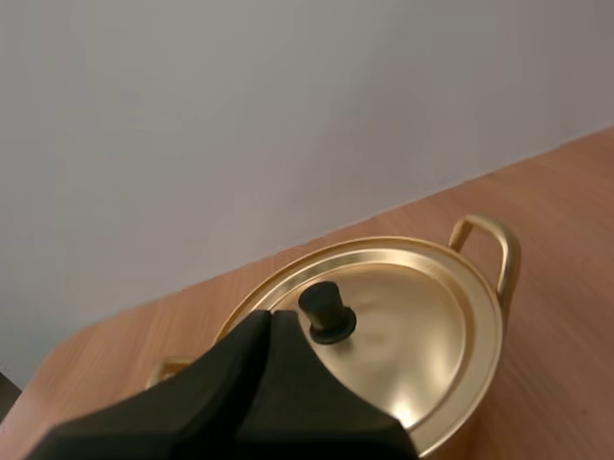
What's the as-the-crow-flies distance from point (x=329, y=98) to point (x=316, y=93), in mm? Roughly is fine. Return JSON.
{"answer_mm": 14}

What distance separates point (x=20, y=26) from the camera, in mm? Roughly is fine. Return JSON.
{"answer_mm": 318}

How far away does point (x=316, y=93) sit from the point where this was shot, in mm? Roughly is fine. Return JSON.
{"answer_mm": 370}

